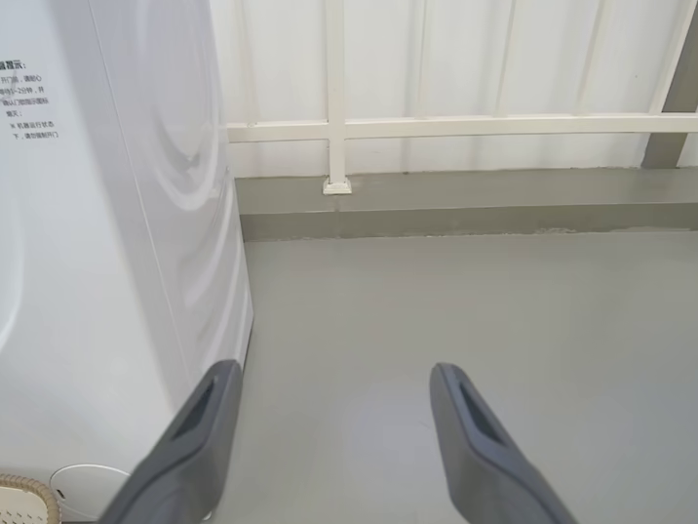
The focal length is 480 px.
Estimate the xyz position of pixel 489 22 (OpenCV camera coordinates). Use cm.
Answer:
(30.7, -52.3, 111.3)

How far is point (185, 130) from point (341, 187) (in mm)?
715

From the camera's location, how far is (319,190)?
1217mm

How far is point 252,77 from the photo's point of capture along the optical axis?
3.614ft

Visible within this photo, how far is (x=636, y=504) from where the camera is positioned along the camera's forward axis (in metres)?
0.56

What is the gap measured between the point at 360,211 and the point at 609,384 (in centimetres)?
61.7

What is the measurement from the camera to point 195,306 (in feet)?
1.64

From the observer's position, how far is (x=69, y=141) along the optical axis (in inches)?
11.62

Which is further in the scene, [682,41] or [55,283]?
[682,41]

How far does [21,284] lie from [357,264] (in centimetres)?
76.0

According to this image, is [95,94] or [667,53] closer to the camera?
[95,94]

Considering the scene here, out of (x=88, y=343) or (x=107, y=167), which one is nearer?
(x=107, y=167)

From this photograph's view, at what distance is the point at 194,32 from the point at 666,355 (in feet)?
2.70

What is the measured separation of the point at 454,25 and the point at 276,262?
2.136 feet

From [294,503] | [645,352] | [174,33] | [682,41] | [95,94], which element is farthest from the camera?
[682,41]

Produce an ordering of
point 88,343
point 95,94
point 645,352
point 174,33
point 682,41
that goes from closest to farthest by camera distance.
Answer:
point 95,94, point 88,343, point 174,33, point 645,352, point 682,41

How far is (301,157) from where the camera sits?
1.23m

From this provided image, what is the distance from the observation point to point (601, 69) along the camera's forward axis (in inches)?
46.01

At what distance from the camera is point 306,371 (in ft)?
2.50

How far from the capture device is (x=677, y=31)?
1125mm

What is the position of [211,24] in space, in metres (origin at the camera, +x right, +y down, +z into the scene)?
(-0.169, -0.290, 0.601)

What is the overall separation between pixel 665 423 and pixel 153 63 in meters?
0.75

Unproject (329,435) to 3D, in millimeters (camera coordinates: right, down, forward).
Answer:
(-26, 235, 645)
